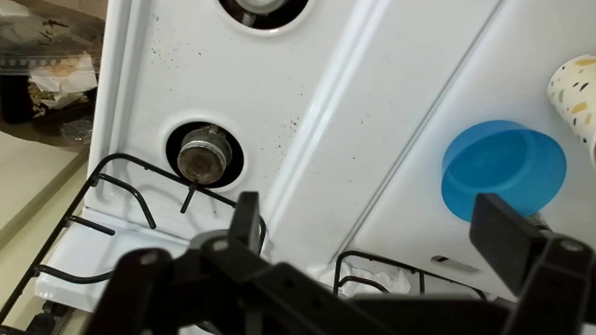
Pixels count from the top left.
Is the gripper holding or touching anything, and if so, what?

The gripper's jaws are open and don't appear to be holding anything.

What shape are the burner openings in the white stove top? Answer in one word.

Round

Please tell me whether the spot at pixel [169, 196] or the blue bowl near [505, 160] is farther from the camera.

spot at pixel [169, 196]

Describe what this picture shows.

A dark gripper is above a white stove top with exposed burners and black metal grates, with a blue plastic container and a patterned cup to the right and a plastic bag at the upper left.

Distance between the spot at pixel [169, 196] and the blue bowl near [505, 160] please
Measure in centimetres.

42.3

